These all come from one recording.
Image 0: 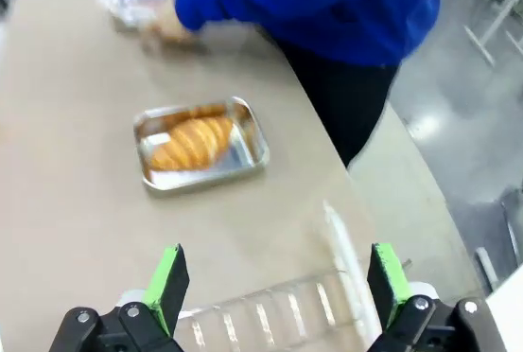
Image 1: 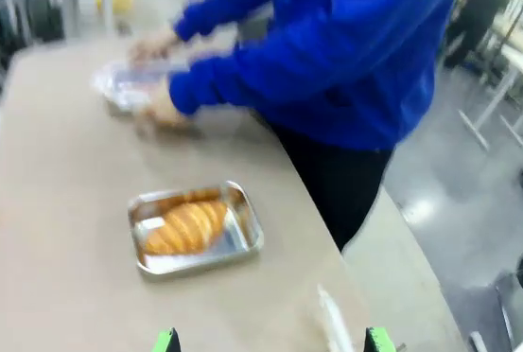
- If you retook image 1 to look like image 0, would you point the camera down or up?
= down
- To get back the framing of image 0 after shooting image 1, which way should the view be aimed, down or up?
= down
